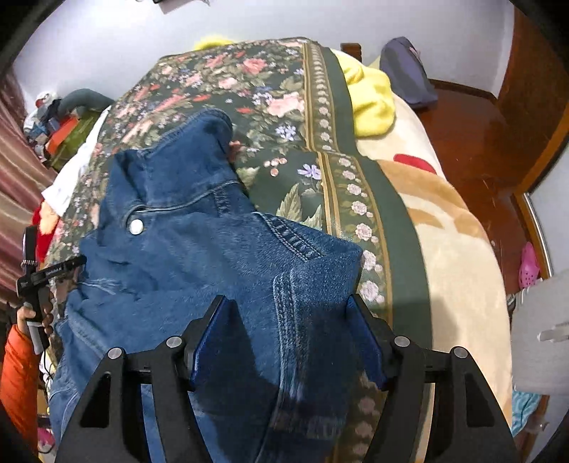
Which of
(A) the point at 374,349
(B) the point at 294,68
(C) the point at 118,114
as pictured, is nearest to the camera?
(A) the point at 374,349

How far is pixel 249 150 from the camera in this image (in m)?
0.190

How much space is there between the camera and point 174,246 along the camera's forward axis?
179 mm

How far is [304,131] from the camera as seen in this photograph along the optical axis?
0.795 ft

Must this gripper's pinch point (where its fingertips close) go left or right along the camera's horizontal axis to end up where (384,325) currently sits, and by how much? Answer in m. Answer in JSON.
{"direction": "right", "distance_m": 0.042}

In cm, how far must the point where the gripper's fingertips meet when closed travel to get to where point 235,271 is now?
4.0

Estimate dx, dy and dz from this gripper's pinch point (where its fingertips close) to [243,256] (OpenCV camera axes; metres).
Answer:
(-0.029, -0.026, 0.013)

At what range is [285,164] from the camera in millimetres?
171

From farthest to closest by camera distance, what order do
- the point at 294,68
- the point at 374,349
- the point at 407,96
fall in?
the point at 407,96 → the point at 294,68 → the point at 374,349

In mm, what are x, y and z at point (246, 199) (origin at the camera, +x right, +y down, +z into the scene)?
(-31, -32, 170)

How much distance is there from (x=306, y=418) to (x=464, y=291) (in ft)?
0.449

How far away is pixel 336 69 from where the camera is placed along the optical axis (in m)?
0.266

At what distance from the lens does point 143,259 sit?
0.598ft

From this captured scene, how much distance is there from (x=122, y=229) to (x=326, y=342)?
0.260 metres

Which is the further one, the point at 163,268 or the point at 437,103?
the point at 437,103

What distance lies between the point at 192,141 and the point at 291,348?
0.592 ft

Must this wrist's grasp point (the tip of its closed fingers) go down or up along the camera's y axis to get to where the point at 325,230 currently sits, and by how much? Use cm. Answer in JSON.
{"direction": "up", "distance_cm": 4.3}

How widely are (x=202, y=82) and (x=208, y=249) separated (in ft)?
1.129

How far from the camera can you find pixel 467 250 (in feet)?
0.443

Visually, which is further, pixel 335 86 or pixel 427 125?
pixel 427 125

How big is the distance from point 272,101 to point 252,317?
0.949ft

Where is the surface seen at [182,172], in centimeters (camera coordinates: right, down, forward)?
(-9.6, -6.2, 18.0)

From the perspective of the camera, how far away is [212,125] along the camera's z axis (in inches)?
6.48

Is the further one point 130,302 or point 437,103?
point 437,103

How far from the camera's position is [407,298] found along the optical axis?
0.117m

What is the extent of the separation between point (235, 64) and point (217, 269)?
0.407 m

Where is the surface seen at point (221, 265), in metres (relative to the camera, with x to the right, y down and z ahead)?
(-0.046, 0.018, 0.149)
